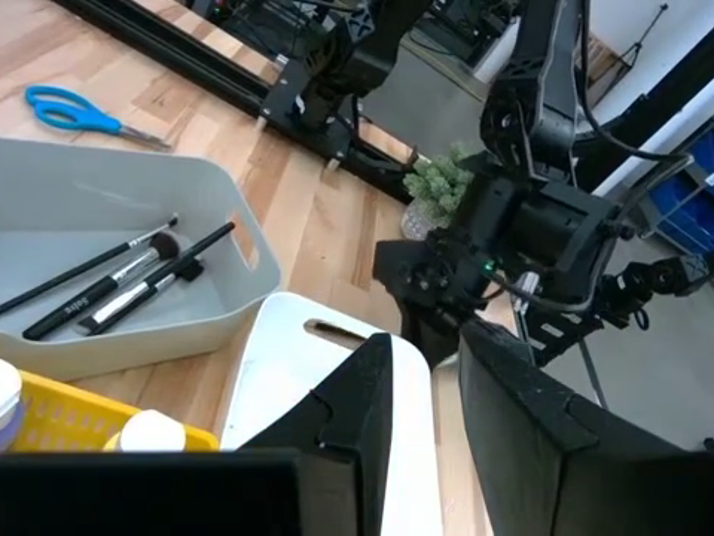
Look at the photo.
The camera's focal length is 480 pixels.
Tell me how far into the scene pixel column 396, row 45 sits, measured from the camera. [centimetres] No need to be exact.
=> 56cm
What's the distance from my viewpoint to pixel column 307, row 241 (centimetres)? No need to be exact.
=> 53cm
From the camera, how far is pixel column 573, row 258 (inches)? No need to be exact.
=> 14in
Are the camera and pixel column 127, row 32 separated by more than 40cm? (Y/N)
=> Y
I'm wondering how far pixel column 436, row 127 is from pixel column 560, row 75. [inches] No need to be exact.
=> 121in
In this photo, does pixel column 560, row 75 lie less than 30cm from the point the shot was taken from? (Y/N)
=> N
